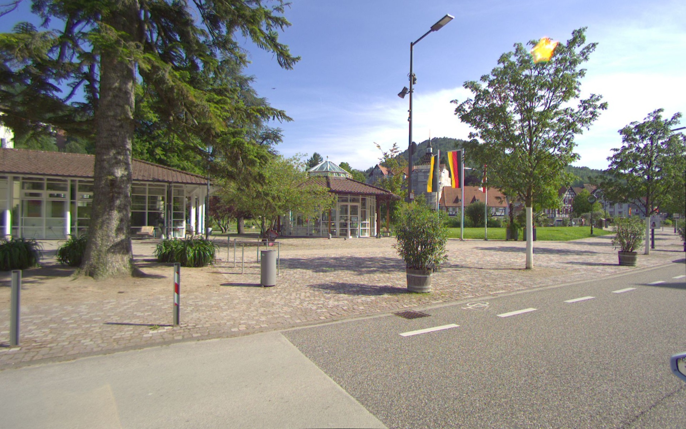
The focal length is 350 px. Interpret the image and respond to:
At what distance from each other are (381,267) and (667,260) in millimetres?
12902

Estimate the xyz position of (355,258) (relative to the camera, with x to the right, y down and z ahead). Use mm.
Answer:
(348, 1428, 12700)

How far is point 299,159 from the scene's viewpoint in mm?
19250

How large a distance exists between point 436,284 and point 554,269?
525 centimetres

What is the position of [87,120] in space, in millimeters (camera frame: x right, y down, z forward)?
(-7100, -2550, 9661)

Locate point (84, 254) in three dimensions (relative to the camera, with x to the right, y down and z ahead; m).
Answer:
(-5.94, 0.82, 7.99)

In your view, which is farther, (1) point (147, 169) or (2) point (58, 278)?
(1) point (147, 169)

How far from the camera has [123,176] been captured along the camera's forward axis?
333 inches

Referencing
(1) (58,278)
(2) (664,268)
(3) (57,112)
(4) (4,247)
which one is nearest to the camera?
(1) (58,278)

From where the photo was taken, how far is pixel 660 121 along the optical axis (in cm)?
1768

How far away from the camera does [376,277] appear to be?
916cm

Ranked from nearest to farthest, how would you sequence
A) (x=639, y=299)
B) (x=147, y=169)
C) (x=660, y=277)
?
(x=639, y=299)
(x=660, y=277)
(x=147, y=169)

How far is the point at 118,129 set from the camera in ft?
27.5

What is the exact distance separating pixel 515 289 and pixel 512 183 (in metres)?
3.73

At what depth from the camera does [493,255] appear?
48.0 ft

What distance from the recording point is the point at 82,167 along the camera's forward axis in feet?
62.5

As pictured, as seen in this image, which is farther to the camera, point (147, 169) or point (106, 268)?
point (147, 169)

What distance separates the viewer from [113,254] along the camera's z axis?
8.19 metres

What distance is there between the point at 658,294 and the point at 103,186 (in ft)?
40.9

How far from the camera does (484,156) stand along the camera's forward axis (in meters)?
11.1

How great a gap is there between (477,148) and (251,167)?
701 centimetres

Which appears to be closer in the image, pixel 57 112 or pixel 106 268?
pixel 106 268

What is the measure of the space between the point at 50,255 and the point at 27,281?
5.19 metres
